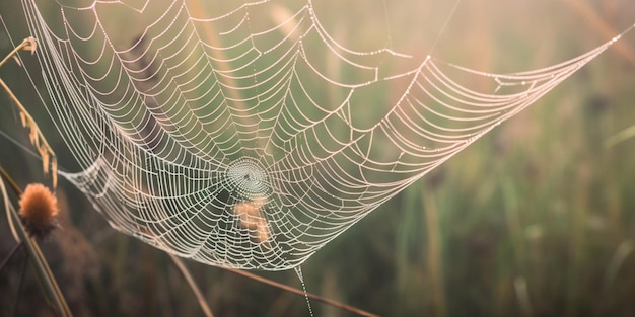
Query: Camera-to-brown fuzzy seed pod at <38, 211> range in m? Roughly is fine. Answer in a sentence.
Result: The camera is 0.42 metres from the brown fuzzy seed pod at <38, 211>.
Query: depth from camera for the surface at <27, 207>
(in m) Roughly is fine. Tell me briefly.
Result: Around 0.42 metres.
